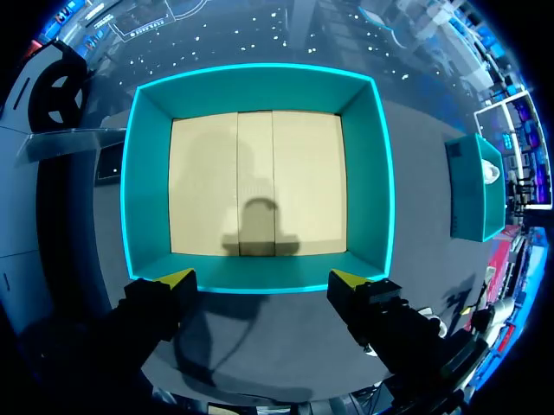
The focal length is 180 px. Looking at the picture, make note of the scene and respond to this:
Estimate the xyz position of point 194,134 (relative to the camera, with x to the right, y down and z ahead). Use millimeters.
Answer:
(-152, -144, 323)

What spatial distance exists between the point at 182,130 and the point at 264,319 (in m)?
0.43

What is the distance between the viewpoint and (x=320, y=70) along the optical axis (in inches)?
7.87

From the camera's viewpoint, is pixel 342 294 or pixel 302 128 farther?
pixel 302 128

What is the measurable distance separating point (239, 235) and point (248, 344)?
0.893 feet

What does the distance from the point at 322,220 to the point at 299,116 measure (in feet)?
0.69

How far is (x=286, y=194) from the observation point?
33.4 cm

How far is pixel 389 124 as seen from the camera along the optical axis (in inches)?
13.49

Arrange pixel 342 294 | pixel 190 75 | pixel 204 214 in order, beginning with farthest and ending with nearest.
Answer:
pixel 204 214
pixel 190 75
pixel 342 294

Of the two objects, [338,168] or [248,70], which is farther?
[338,168]

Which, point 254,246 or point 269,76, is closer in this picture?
point 269,76

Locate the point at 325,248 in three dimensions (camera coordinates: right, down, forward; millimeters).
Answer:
(105, 81, 338)

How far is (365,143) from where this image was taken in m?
0.26

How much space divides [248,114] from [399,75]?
487 mm

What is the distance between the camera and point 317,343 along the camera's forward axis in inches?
13.68

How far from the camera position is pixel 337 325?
348 millimetres

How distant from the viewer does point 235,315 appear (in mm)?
339

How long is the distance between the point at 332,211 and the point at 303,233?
0.07 meters

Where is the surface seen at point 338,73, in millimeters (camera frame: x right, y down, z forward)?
(97, -193, 201)

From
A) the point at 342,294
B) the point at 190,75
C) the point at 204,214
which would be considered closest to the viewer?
the point at 342,294

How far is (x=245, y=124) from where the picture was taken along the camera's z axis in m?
0.33

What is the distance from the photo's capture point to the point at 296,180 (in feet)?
1.10

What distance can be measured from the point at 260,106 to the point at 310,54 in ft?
0.74
